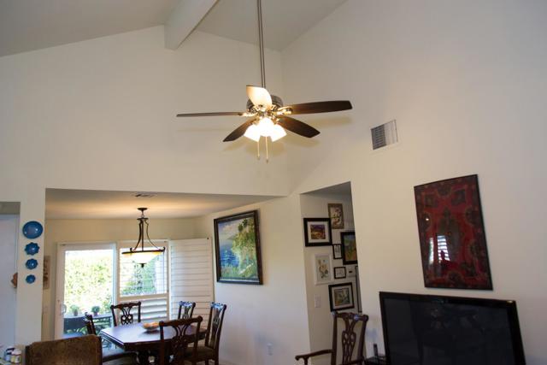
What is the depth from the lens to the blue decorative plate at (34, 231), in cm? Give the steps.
Edges: (21, 230), (43, 230)
Physical size parallel to the image plane ≈ 19.1 cm
Size in pixels = 43 − 21 = 22 px
Focal length ≈ 420 px
Distance = focal length × physical size ÷ size in pixels = 420 × 19.1 ÷ 22 = 364.6 cm
